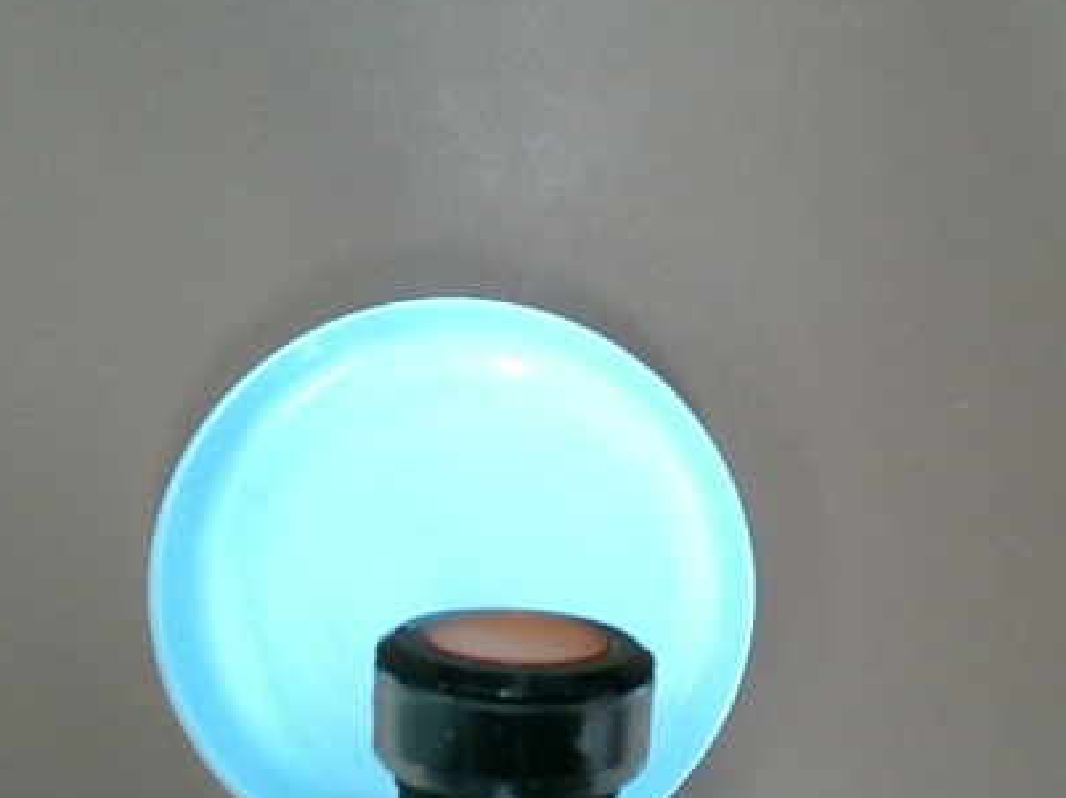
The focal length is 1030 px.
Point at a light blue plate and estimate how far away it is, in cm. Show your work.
Pixel: (438, 454)
Edges: (152, 615), (745, 523)
Apparent size = √((745 - 152)² + (615 - 523)²) = 600 px
Real size ≈ 18.6 cm
Distance from the camera = focal length · real size / apparent size = 1030 · 18.6 / 600 = 31.9 cm
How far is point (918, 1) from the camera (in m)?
0.317
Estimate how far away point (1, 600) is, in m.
0.329
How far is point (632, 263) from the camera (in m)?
0.325
